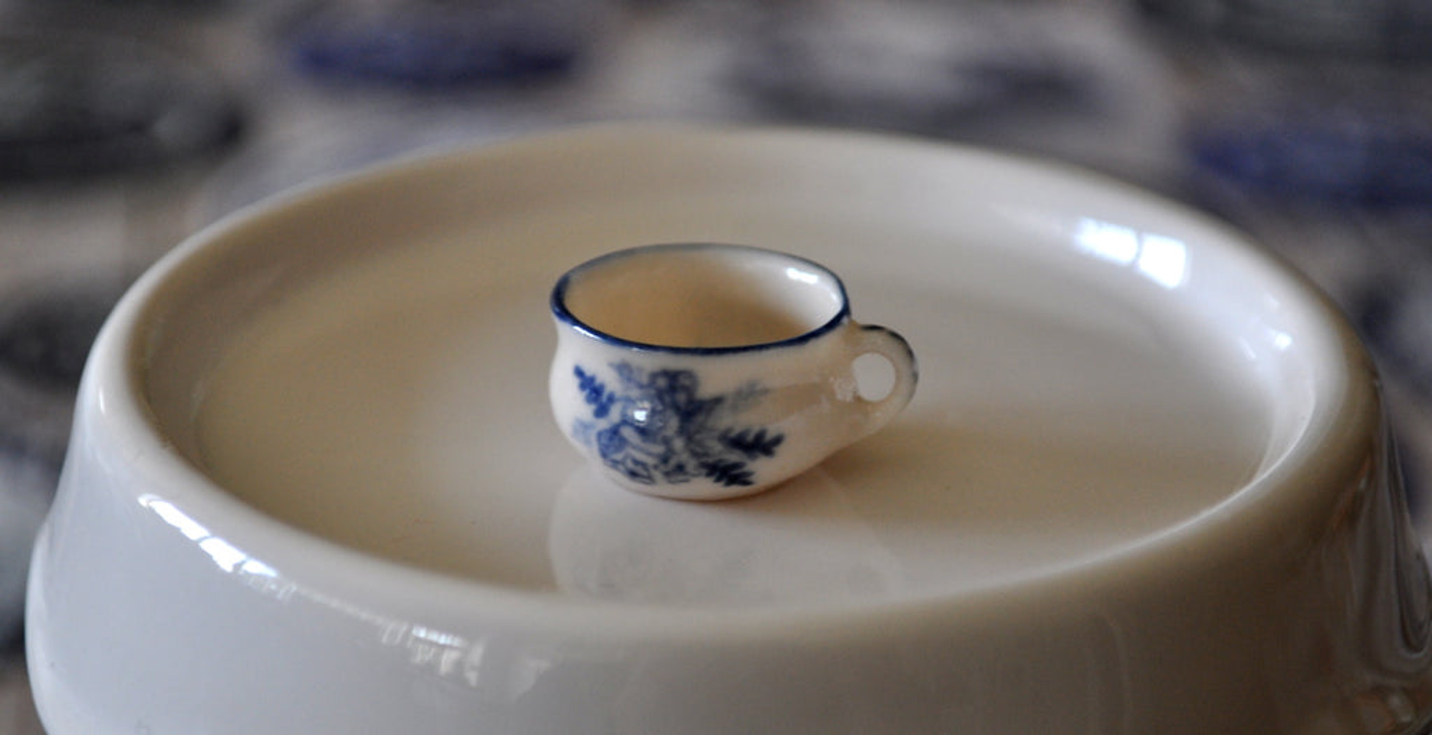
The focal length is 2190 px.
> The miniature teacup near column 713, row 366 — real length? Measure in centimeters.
1.9 cm.
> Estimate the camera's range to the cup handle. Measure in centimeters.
11.8 cm.
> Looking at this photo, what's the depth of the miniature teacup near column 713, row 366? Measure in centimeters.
11.4 cm.
